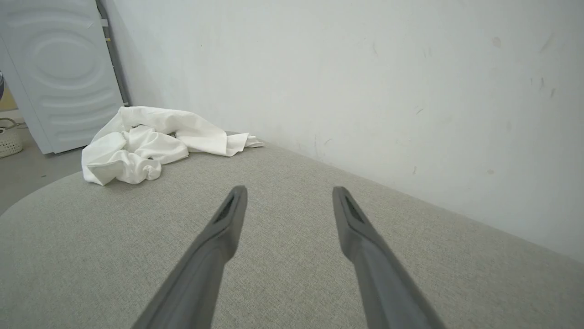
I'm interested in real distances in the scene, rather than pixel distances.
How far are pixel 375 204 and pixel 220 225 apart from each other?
0.310 metres

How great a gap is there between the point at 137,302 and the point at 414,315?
0.251 m

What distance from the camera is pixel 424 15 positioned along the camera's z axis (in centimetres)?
38.0

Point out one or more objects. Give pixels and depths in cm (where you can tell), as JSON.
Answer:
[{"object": "woven basket", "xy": [8, 139]}, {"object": "garment", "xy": [137, 146], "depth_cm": 43.5}]

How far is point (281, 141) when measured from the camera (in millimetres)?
723

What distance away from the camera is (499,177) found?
0.391m

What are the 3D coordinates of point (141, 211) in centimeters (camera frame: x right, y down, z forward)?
(-20.5, 6.6, 30.7)

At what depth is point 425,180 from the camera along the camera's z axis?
479mm

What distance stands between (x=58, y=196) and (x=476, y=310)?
1.904 feet

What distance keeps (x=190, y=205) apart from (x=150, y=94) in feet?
4.022

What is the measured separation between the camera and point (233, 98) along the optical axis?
2.618 feet

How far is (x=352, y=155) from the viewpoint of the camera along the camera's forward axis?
1.889ft

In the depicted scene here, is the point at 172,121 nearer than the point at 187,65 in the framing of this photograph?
Yes

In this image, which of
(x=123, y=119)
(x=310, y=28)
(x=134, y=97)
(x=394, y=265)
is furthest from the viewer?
(x=134, y=97)

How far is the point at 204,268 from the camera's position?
0.068 m

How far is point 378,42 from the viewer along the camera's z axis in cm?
44.2

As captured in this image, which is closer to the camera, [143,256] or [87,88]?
[143,256]

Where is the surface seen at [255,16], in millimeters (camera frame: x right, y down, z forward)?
(-96, -404, 610)
